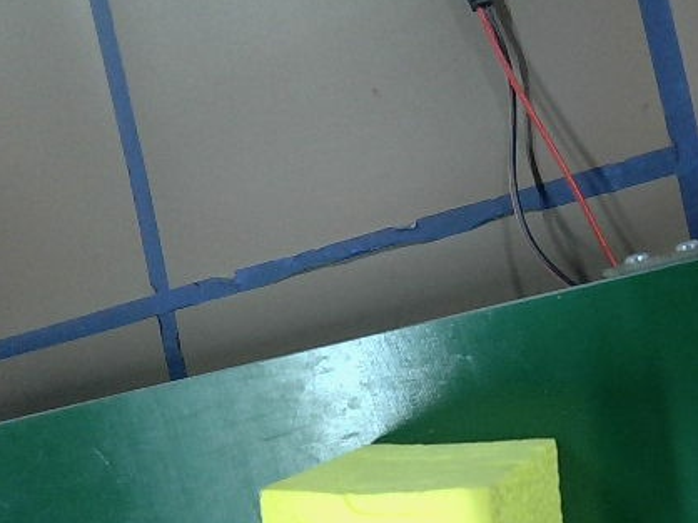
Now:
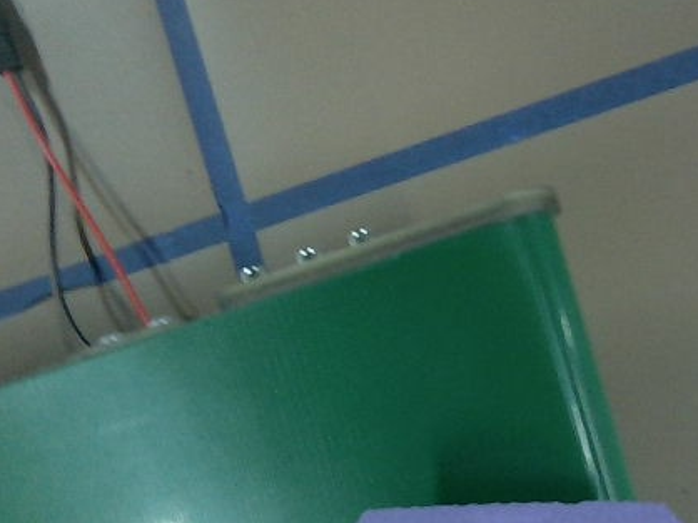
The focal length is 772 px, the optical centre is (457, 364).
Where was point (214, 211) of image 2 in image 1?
[666, 144]
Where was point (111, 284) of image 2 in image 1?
[555, 210]
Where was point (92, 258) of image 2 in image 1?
[540, 184]
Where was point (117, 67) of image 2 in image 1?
[581, 5]
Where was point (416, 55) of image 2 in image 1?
out of view
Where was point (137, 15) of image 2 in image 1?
out of view
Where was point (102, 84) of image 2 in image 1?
[565, 21]
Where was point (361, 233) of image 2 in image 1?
out of view
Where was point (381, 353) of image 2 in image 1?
out of view
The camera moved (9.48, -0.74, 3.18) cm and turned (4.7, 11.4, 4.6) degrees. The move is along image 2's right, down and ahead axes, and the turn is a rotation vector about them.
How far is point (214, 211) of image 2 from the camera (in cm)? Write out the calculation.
In image 1: (666, 144)
Lens distortion: small
With the camera's turn undone = (666, 144) rotated by (-4.7, -11.4, -4.6) degrees = (490, 208)
Parallax in x = 490 − 214 = 276 px
Pixels from centre = 490 − 457 = 33 px
Depth = (focal length × move right − pixels from centre × move ahead) / parallax = (772 × 9.48 − 33 × 3.18) / 276 = (7318.56 − 104.94) / 276 = 7213.62 / 276 = 26.1 cm
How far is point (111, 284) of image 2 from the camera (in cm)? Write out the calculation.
In image 1: (555, 210)
Lens distortion: small
With the camera's turn undone = (555, 210) rotated by (-4.7, -11.4, -4.6) degrees = (391, 274)
Parallax in x = 391 − 111 = 280 px
Pixels from centre = 391 − 457 = -66 px
Depth = (focal length × move right − pixels from centre × move ahead) / parallax = (772 × 9.48 − (-66) × 3.18) / 280 = (7318.56 − (-209.88)) / 280 = 7528.44 / 280 = 26.9 cm
